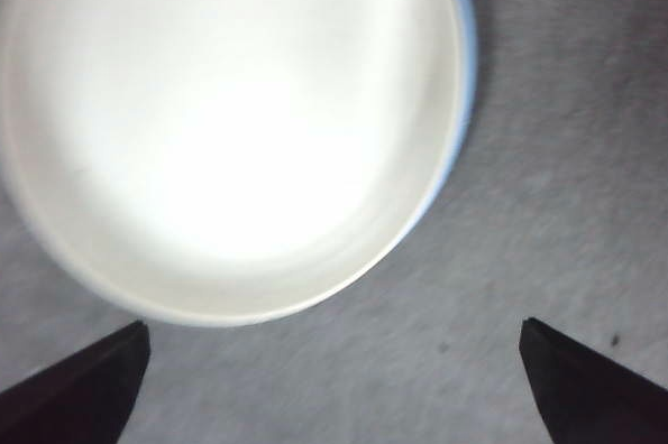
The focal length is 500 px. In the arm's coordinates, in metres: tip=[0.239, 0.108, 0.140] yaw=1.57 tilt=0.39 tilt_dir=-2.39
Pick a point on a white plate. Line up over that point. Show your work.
White plate: pixel (227, 126)
Going straight down, the gripper lands at: (403, 254)
Error right in the image ~ -0.084 m
Error up in the image ~ 0.060 m
Image right, in the arm's axes = (cos(yaw), sin(yaw)) = (cos(1.57), sin(1.57)) = (0.001, 1.000)
Image up, in the arm's axes = (-sin(yaw), cos(yaw)) = (-1.000, 0.001)
Move = error right * image right + error up * image up = -0.084 * (0.001, 1.000) + 0.060 * (-1.000, 0.001) = (-0.060, -0.084) m
New position = tip + move = (0.239, 0.108) + (-0.060, -0.084) = (0.179, 0.024) m
Length of the move = sqrt((-0.060)**2 + (-0.084)**2) = 0.103 m
Lined up before the move (within 0.02 m)? 0.103 >= 0.02, so no
